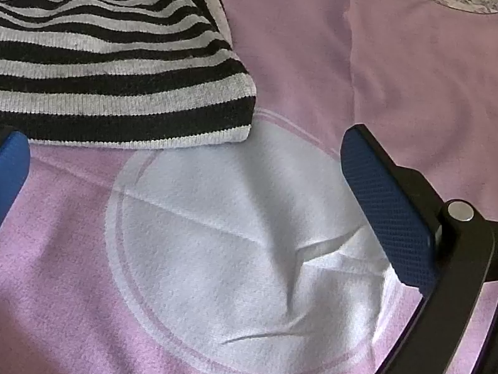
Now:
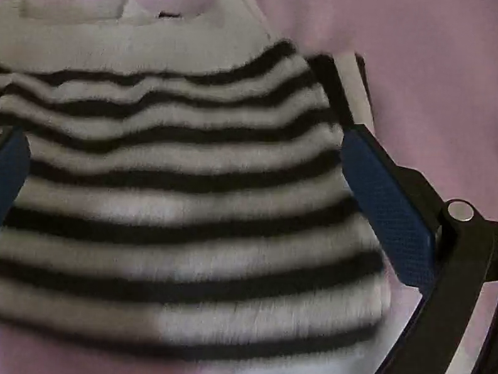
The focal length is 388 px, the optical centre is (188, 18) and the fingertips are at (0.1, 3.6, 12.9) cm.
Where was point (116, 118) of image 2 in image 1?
[47, 9]
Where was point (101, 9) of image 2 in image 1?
out of view
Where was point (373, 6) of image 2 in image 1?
out of view
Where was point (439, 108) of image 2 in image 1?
[277, 28]
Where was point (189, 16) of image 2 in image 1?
out of view
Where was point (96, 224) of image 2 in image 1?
[45, 51]
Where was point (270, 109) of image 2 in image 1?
[156, 11]
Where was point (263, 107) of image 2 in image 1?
[151, 9]
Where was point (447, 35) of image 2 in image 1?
out of view
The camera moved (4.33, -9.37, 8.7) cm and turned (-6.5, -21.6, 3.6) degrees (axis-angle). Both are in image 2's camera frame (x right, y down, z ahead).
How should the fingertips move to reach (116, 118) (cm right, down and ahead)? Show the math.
Same point in image 1: (47, 9)
Lens distortion: small
Corrected for the turn = (47, 9) rotated by (6.5, 21.6, -3.6) degrees = (197, -30)
Parallax in y = -30 − 118 = -148 px
Pixels from centre = -30 − 18 = -48 px
Depth = (focal length × move down − pixels from centre × move ahead) ÷ parallax = (388 × (-9.37) − (-48) × 8.7) ÷ (-148) = (-3635.56 − (-417.6)) ÷ (-148) = -3217.96 ÷ (-148) = 21.7 cm
Right of the camera ≈ -4.2 cm
Down from the camera ≈ 5.8 cm
From the fingertips = (right, down, depth) − fingertips = (-4.2, 5.8, 21.7) − (0.1, 3.6, 12.9) = (-4.3, 2.2, 8.8) cm
Would the fingertips close on that exact spot? no
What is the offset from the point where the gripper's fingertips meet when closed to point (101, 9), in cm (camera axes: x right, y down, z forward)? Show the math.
Same point in image 1: out of view, so can't triangulate
Estimated depth ≈ 32.6 cm
Right of the camera ≈ -7.5 cm
Down from the camera ≈ -0.8 cm
From the fingertips = (right, down, depth) − fingertips = (-7.5, -0.8, 32.6) − (0.1, 3.6, 12.9) = (-7.6, -4.4, 19.7) cm
Would the fingertips close on that exact spot? no
